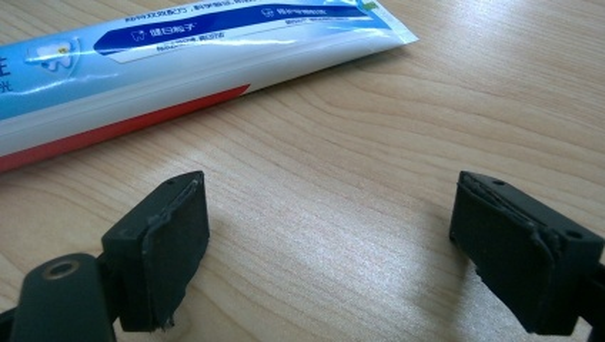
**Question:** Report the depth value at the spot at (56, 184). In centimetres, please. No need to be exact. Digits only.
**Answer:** 11

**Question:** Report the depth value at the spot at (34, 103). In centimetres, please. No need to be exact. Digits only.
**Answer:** 10

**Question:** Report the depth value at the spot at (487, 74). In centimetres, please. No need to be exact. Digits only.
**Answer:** 14

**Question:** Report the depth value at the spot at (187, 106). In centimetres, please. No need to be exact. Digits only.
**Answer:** 12

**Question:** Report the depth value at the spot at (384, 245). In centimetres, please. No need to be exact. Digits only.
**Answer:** 10

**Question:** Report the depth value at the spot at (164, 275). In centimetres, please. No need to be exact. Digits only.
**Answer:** 7

